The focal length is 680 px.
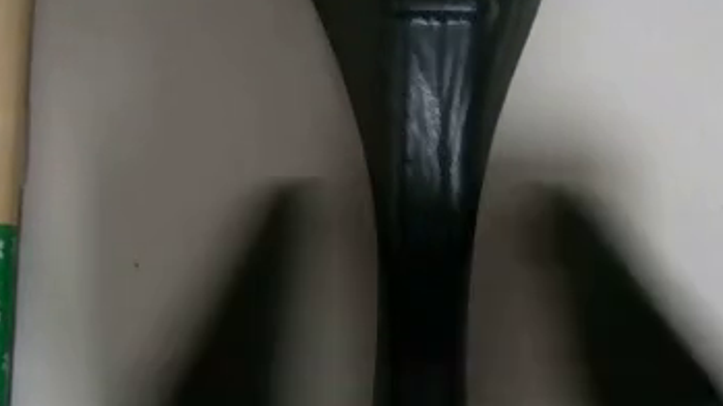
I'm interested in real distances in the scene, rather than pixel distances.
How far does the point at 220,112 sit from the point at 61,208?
0.117 ft

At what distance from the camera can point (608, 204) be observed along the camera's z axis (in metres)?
0.133

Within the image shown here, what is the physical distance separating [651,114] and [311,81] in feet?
0.221

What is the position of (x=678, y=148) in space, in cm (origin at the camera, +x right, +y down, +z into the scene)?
(6.3, -1.1, 13.3)

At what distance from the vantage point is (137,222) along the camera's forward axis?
0.432ft

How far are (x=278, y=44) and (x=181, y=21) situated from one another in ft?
0.063

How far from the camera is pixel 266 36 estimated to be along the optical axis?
5.20 inches

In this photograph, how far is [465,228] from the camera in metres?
0.108

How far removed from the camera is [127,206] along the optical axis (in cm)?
13.2

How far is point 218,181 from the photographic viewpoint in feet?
0.433

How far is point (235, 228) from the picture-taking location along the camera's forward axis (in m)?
0.132

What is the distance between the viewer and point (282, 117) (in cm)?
13.2

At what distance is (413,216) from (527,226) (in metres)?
0.035

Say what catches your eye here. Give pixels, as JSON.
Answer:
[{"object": "black spoon", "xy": [419, 156]}]

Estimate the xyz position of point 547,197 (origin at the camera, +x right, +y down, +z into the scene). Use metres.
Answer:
(0.037, -0.001, 0.132)
